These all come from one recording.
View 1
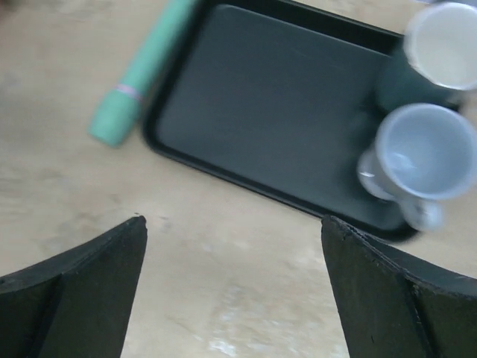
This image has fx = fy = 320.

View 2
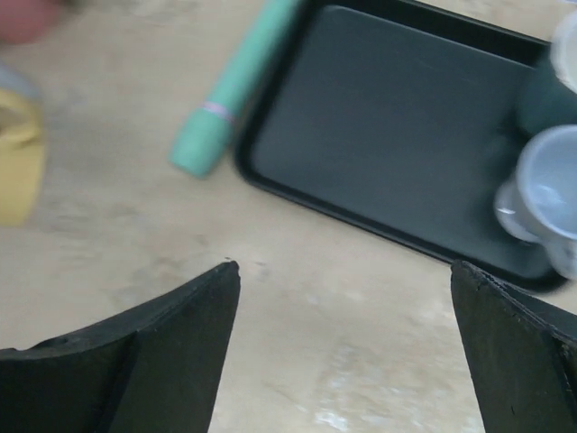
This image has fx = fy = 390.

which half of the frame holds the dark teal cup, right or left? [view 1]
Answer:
Right
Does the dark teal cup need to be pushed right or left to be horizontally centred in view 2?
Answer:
Left
